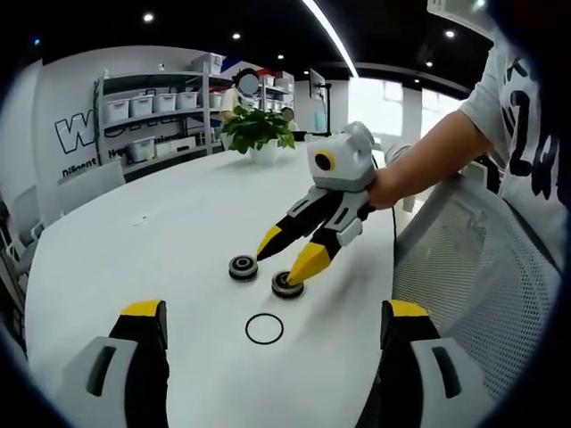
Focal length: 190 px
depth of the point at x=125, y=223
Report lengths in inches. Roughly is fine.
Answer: approximately 16 inches
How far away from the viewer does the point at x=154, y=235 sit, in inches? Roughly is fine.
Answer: approximately 14 inches
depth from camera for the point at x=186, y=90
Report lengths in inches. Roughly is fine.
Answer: approximately 88 inches
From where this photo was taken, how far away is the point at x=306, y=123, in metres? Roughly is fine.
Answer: approximately 5.18 metres
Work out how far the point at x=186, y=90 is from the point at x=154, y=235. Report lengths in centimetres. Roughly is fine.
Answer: approximately 304 centimetres
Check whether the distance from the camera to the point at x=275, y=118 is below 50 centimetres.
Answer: nope
